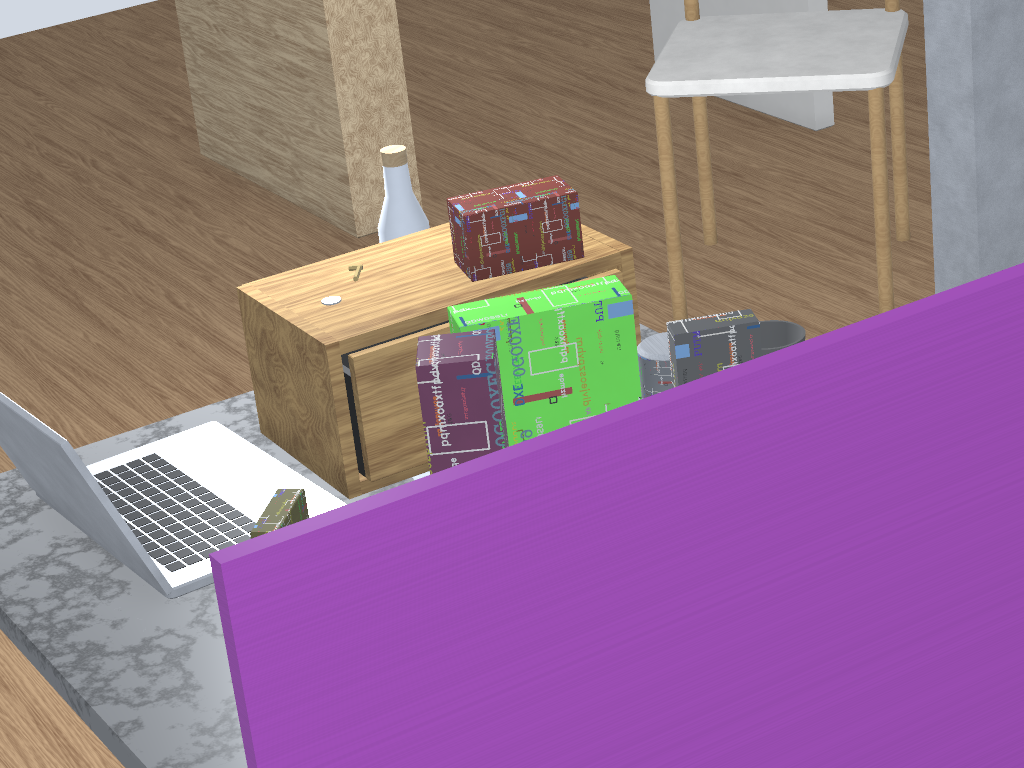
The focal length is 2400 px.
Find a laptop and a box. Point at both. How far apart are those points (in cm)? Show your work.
Laptop: at (157, 494), depth ~ 250.0 cm
Box: at (515, 228), depth ~ 250.6 cm
Difference across the image ~ 46.4 cm
Depth difference = 250.6 - 250.0 = 0.6 cm
Total distance = sqrt(difference across the image**2 + depth difference**2) = sqrt(46.4**2 + 0.6**2) = 46.4 cm
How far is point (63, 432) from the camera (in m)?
4.28
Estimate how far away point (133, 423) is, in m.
4.28
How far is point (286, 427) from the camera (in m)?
2.57
